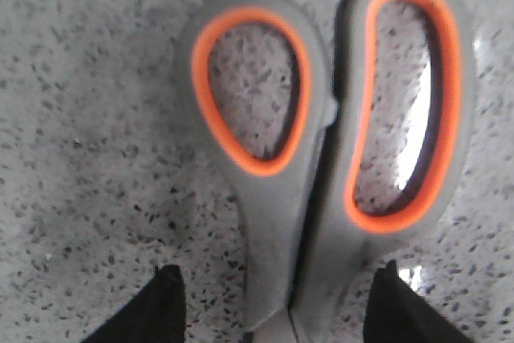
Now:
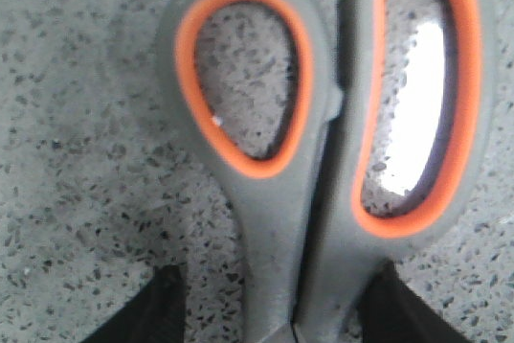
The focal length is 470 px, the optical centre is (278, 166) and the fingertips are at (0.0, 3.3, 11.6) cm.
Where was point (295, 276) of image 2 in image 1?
[293, 265]
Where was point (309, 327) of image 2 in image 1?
[304, 311]
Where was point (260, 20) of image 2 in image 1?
[258, 37]
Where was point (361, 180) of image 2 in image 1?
[353, 181]
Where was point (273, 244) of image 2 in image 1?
[273, 235]
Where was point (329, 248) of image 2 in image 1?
[324, 241]
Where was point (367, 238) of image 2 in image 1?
[357, 232]
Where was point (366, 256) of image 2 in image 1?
[356, 248]
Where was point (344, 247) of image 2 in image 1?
[337, 240]
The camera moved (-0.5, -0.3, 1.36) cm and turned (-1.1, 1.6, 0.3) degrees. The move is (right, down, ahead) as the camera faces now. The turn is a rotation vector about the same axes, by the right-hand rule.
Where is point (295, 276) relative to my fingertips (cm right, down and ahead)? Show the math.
In image 1: (293, 265)
Lens distortion: small
With the camera's turn undone = (293, 265) rotated by (1.1, -1.6, -0.3) degrees = (280, 256)
Shift in y = 256 - 276 = -20 px
Pixels from centre = 256 - 166 = 90 px
Depth = (focal length · move down - pixels from centre · move ahead) / shift = (470 · (-0.3) - 90 · 1.36) / (-20) = (-141 - 122.4) / (-20) = -263.4 / (-20) = 13.2 cm
Right of the camera = (x - centre x) · depth / focal length = (295 - 278) · 13.2 / 470 = 0.5 cm
Down from the camera = (y - centre y) · depth / focal length = (276 - 166) · 13.2 / 470 = 3.1 cm
From the fingertips = (right, down, depth) - fingertips = (0.5, 3.1, 13.2) - (0.0, 3.3, 11.6) = (0.5, -0.2, 1.6) cm
Between the fingers? no
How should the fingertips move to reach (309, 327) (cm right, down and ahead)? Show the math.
In image 1: (304, 311)
Lens distortion: small
With the camera's turn undone = (304, 311) rotated by (1.1, -1.6, -0.3) degrees = (291, 301)
Shift in y = 301 - 327 = -26 px
Pixels from centre = 301 - 166 = 135 px
Depth = (focal length · move down - pixels from centre · move ahead) / shift = (470 · (-0.3) - 135 · 1.36) / (-26) = (-141 - 183.6) / (-26) = -324.6 / (-26) = 12.5 cm
Right of the camera = (x - centre x) · depth / focal length = (309 - 278) · 12.5 / 470 = 0.8 cm
Down from the camera = (y - centre y) · depth / focal length = (327 - 166) · 12.5 / 470 = 4.3 cm
From the fingertips = (right, down, depth) - fingertips = (0.8, 4.3, 12.5) - (0.0, 3.3, 11.6) = (0.8, 1.0, 0.9) cm
Between the fingers? maybe
